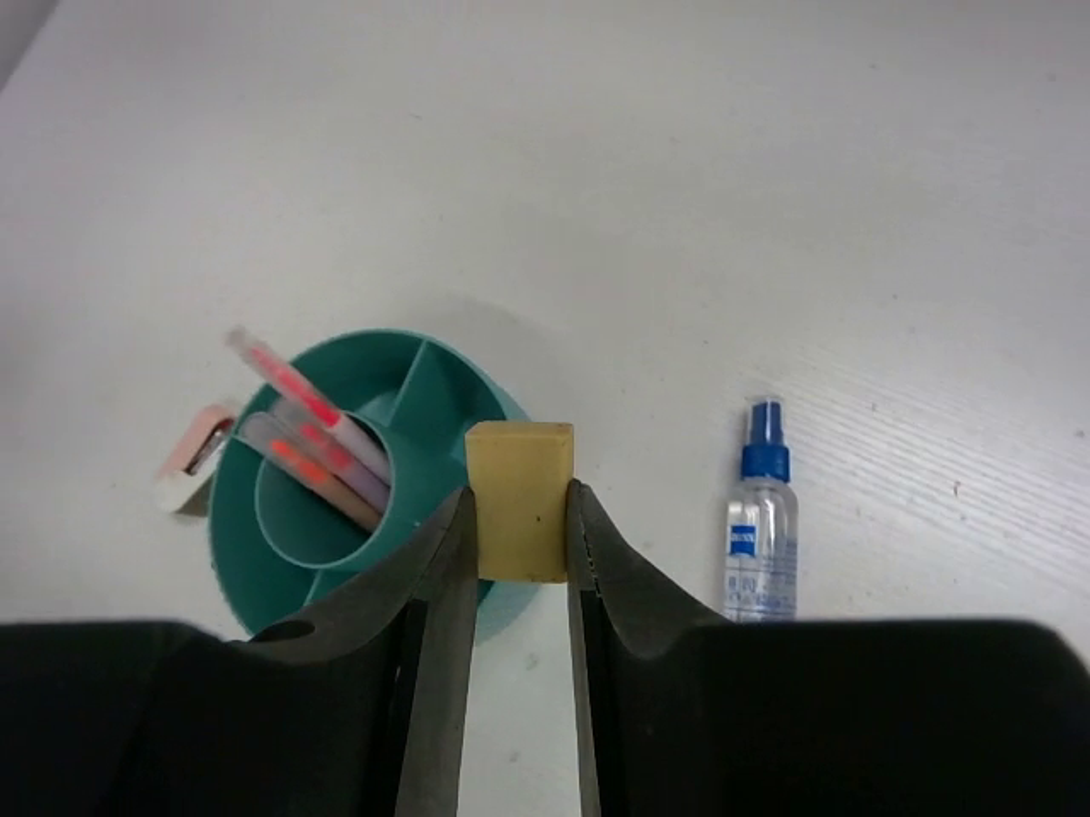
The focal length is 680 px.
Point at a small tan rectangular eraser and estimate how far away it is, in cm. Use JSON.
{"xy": [520, 463], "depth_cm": 14.2}
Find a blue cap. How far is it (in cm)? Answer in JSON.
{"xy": [767, 458], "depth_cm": 31.1}
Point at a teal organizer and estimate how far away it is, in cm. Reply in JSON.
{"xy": [285, 548], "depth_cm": 26.0}
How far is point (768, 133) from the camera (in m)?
0.38
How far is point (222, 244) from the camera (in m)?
0.46
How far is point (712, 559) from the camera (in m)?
0.33
